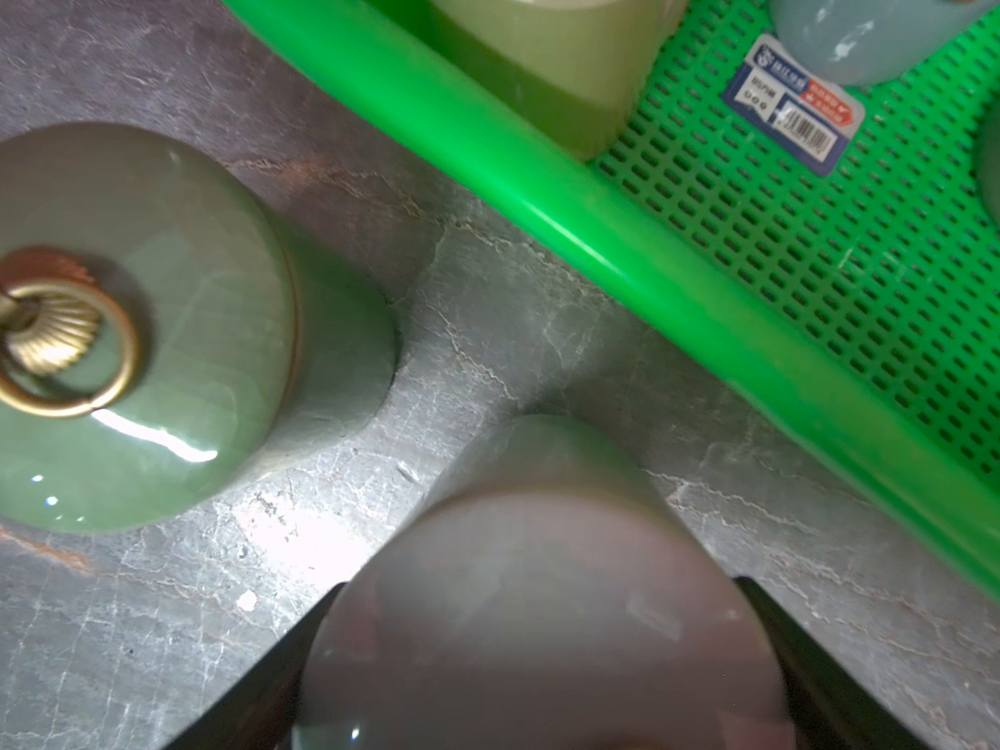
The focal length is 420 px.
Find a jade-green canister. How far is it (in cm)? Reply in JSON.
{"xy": [172, 347], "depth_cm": 7.9}
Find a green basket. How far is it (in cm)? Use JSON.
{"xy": [942, 360], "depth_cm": 17.7}
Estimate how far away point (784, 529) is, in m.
0.178
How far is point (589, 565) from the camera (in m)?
0.062
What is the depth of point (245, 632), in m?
0.167
